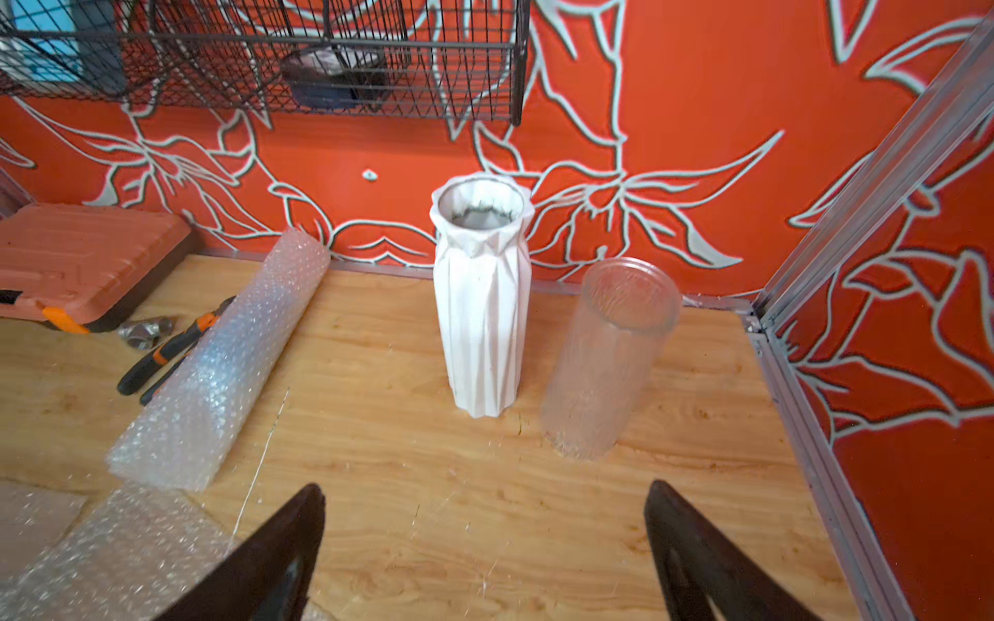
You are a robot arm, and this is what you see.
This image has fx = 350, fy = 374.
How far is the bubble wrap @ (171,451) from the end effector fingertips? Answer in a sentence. The distance separating the bubble wrap @ (171,451) from the fingertips is 0.373 m.
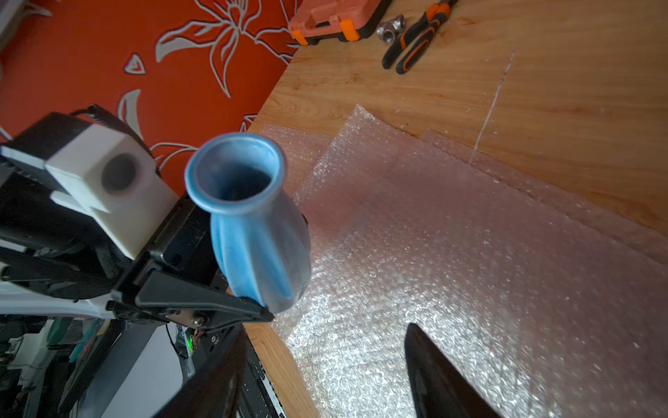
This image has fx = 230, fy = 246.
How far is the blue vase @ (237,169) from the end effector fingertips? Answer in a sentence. The distance separating the blue vase @ (237,169) from the fingertips is 0.080 m.
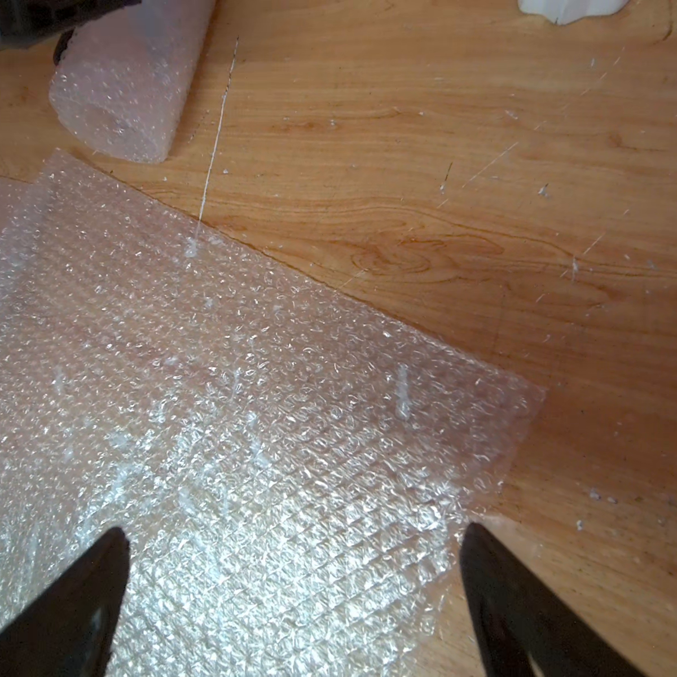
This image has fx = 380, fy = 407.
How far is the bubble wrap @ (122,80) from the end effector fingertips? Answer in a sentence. The distance separating the bubble wrap @ (122,80) from the fingertips is 0.297 m.
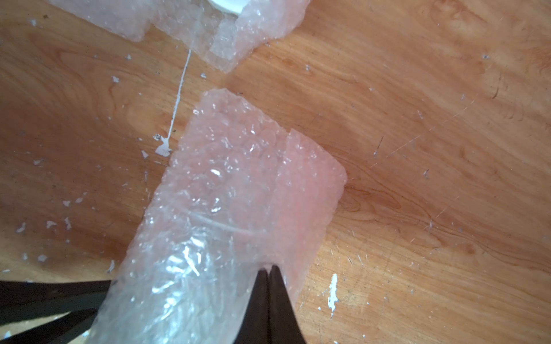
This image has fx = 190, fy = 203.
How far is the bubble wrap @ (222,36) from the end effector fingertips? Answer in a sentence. The distance separating the bubble wrap @ (222,36) from the fingertips is 0.155 m.
